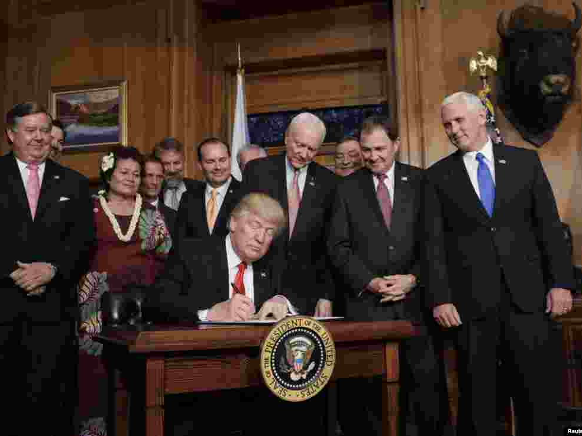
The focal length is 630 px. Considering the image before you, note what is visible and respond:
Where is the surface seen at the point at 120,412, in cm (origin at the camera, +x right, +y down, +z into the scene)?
(-53, 60, 196)

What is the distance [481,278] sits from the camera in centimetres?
267

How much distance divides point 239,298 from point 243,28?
4.22 meters

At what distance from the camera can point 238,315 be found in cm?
208

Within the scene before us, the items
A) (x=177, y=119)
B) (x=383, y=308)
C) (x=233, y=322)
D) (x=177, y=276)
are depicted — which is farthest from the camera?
(x=177, y=119)

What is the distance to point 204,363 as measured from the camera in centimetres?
172

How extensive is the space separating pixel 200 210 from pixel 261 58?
8.63 feet

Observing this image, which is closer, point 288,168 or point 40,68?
point 288,168

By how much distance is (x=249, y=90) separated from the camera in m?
5.99

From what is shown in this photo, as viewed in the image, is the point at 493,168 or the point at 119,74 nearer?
the point at 493,168

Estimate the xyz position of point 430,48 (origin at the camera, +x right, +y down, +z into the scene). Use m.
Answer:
(1.09, -1.34, 4.99)

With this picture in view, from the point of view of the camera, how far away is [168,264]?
2.44 meters

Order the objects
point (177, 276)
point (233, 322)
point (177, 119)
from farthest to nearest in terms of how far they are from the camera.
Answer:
point (177, 119) > point (177, 276) > point (233, 322)

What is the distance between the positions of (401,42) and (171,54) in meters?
1.96

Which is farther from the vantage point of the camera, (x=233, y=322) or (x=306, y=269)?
(x=306, y=269)

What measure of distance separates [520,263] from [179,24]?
12.9ft

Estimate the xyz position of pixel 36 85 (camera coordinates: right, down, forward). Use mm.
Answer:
(-2343, -1222, 5831)

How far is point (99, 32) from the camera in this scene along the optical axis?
227 inches

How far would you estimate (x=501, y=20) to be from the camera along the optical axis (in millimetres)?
4571

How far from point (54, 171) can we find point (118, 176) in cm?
35

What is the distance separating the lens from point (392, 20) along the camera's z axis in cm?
536

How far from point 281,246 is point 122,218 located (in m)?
0.93

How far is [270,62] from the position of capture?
18.9ft
